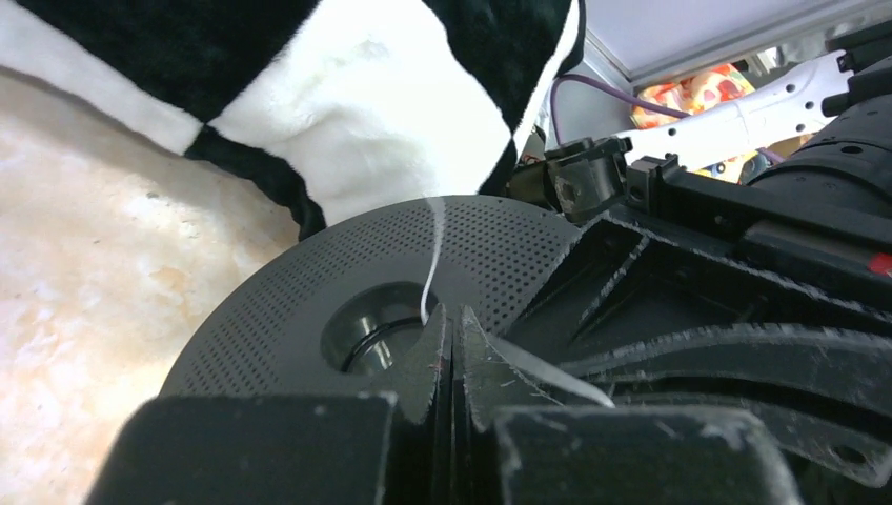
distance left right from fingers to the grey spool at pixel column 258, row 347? left: 0.078 m
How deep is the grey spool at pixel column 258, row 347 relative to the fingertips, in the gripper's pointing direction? 0.006 m
